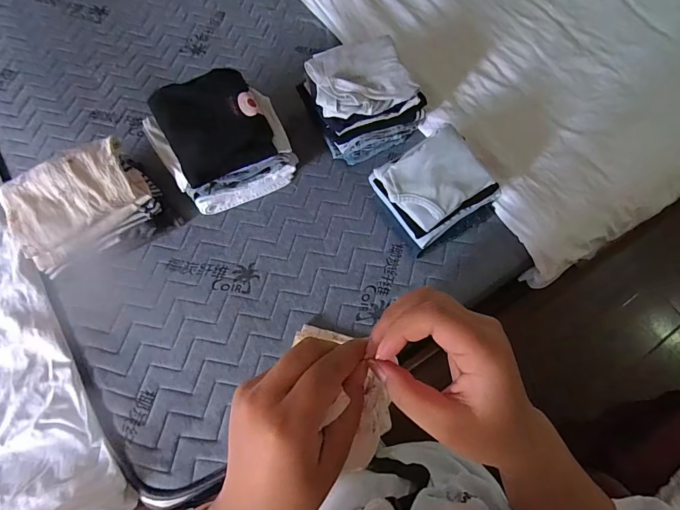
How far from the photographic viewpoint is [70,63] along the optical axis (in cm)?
118.5

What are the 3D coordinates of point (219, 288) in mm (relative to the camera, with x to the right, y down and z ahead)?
(-262, 73, 875)

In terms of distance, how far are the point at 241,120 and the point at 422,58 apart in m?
0.661

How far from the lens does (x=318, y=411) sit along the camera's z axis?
197 millimetres

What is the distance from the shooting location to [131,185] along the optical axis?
2.677 ft

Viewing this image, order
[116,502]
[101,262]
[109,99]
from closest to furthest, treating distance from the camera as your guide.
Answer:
1. [116,502]
2. [101,262]
3. [109,99]

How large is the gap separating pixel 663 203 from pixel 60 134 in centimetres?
164.7

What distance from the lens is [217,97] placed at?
0.844m

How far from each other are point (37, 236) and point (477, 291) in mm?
911

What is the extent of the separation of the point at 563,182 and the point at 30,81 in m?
1.481

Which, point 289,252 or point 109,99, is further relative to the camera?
point 109,99

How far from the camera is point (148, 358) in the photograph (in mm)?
818

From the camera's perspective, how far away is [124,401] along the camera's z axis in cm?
78.2

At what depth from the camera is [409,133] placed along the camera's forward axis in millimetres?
1067

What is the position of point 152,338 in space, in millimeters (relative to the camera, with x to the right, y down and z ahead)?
(-388, 174, 835)

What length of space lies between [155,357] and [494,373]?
0.789 metres

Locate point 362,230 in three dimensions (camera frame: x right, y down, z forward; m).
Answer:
(0.057, -0.058, 0.937)

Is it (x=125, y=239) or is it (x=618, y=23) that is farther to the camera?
(x=618, y=23)

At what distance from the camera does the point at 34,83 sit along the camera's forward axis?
3.757 ft

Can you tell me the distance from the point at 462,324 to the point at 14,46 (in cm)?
156.0

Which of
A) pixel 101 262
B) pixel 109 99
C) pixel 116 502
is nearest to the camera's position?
pixel 116 502

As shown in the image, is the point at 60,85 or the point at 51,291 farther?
the point at 60,85

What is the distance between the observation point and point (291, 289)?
0.876 metres
